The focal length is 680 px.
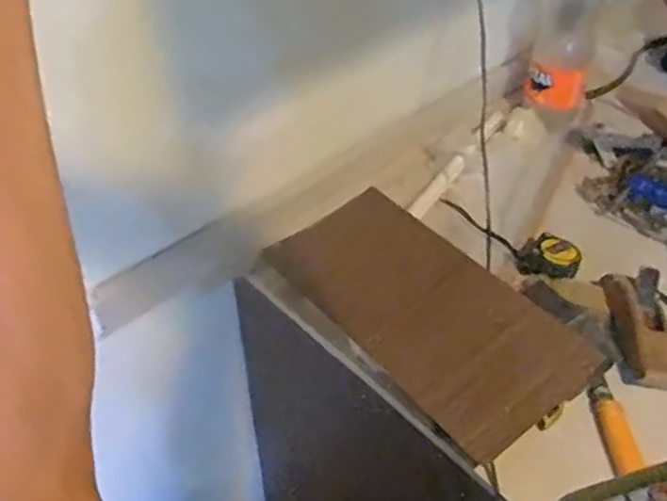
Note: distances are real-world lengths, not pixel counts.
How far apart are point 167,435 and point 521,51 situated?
3.155ft

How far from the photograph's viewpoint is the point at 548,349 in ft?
2.73

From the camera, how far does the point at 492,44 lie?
3.954 feet

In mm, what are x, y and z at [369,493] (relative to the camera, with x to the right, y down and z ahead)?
(54, 360, 1012)

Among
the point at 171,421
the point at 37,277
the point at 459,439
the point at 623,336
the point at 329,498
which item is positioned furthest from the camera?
the point at 171,421

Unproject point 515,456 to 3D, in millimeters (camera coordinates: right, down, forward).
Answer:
(197, 223, 741)

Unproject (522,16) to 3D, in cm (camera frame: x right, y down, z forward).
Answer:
(31.4, -38.9, 113.7)

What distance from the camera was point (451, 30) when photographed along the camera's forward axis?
3.245ft

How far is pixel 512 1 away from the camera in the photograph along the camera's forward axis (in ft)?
3.69

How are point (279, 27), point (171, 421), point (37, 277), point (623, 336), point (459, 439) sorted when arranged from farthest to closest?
point (171, 421)
point (279, 27)
point (623, 336)
point (459, 439)
point (37, 277)

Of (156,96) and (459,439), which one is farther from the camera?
(156,96)

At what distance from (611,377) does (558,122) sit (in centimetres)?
49.5

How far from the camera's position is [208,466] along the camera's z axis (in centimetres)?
136.0

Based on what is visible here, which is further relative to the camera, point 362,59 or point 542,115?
point 542,115

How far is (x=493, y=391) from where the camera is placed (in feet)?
2.60

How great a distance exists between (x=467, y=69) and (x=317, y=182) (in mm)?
281

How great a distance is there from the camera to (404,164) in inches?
42.42

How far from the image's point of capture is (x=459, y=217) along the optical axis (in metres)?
1.01

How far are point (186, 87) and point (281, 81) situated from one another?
13.5cm

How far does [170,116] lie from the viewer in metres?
0.92

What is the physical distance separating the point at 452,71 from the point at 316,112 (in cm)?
21.4

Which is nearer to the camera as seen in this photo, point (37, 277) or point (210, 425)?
point (37, 277)

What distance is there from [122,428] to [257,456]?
0.924 feet
